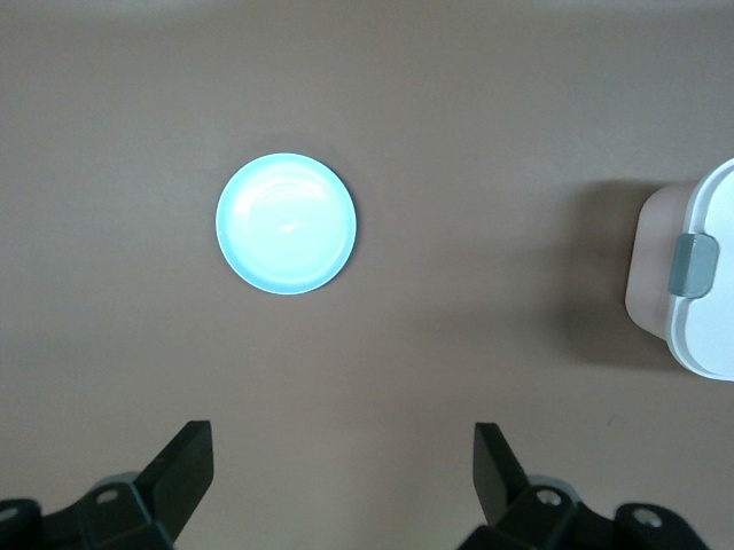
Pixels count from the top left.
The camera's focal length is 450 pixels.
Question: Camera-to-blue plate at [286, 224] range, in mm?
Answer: 595 millimeters

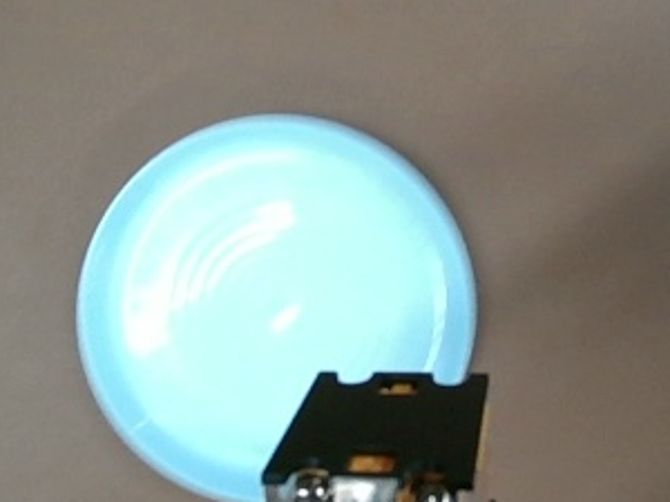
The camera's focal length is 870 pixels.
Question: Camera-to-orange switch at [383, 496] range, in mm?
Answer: 115 millimeters

